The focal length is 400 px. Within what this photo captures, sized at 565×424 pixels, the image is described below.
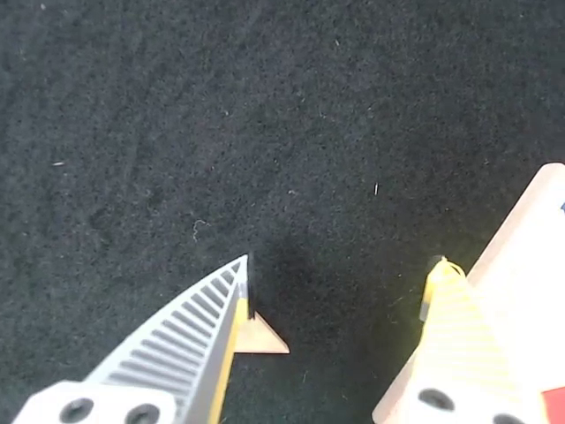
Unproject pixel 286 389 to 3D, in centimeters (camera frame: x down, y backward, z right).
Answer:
(6.8, -15.0, 0.5)

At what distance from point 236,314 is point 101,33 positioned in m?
0.105

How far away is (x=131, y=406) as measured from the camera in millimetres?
71

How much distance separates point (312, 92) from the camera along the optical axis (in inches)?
5.76

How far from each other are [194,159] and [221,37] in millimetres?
44

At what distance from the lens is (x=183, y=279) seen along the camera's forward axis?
144 millimetres

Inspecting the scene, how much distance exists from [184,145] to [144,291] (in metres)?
0.054

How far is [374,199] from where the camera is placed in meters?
0.151

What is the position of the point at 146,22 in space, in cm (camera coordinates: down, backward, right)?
(-6.4, -13.9, -4.4)

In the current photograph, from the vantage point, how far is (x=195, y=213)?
0.471ft

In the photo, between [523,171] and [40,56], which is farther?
[523,171]

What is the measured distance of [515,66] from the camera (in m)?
0.154

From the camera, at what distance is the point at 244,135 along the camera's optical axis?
14.4cm

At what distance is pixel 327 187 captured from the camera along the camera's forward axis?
0.148 meters

